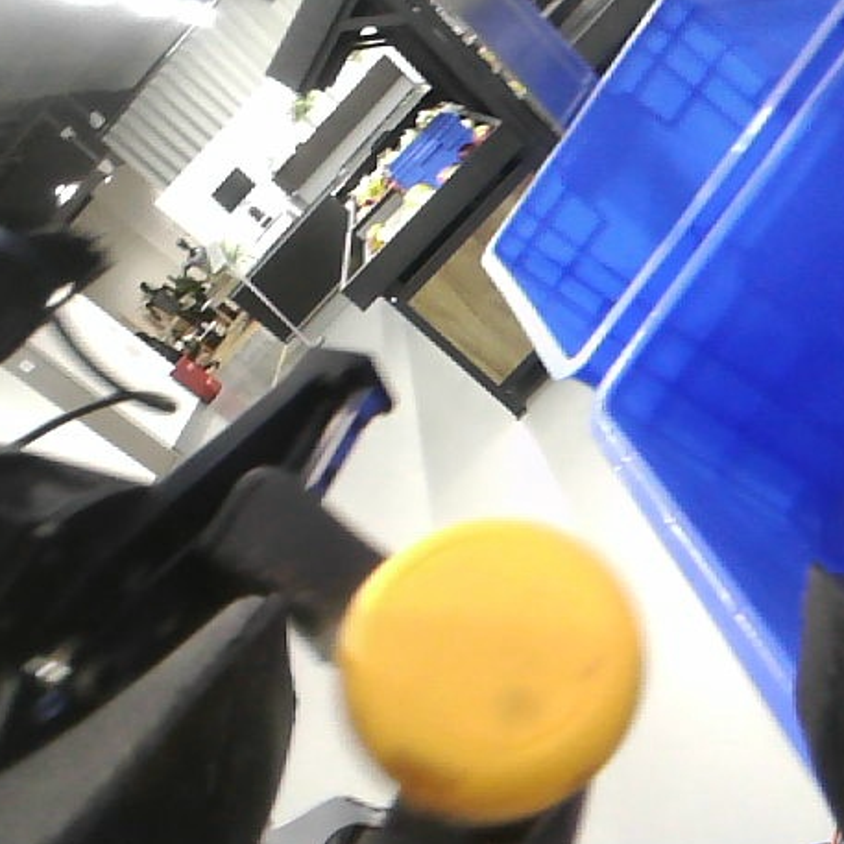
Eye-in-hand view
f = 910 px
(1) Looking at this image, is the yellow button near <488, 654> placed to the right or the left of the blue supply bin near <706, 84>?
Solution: left
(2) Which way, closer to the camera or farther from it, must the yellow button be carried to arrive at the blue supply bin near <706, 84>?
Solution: farther
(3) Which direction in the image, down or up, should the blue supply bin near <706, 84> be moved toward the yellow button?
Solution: down
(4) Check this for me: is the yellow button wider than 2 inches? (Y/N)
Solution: N
